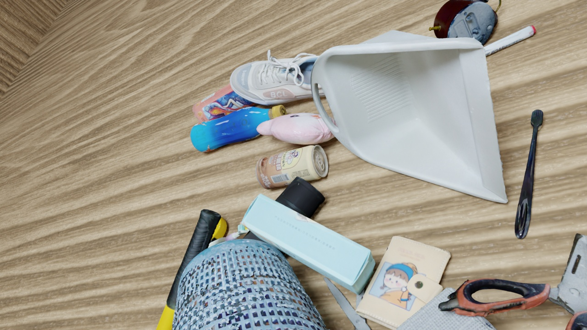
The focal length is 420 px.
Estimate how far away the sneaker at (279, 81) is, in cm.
79.7
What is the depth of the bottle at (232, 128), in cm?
86.5
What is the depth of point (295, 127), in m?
0.72
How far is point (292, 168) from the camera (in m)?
0.69
